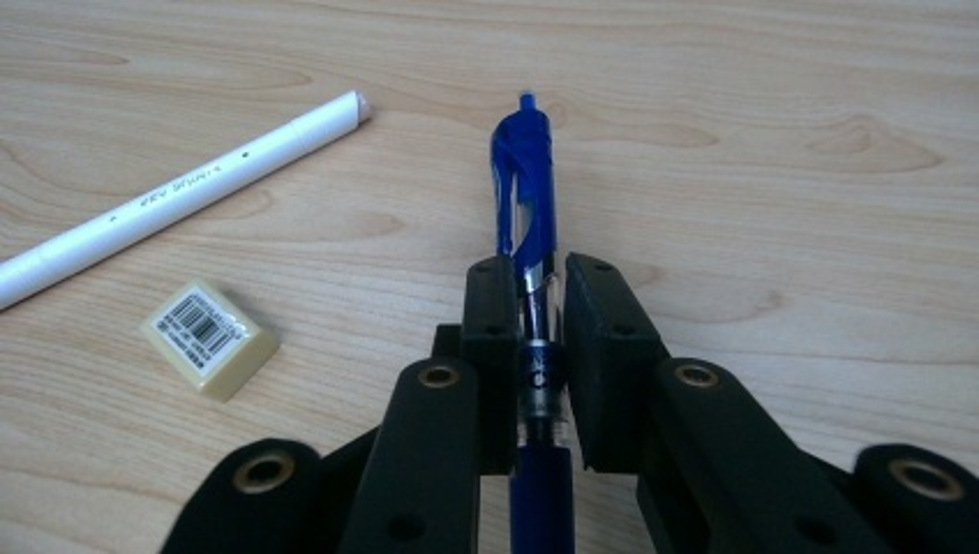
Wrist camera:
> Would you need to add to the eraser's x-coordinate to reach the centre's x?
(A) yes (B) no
A
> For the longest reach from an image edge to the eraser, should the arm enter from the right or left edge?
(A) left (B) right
B
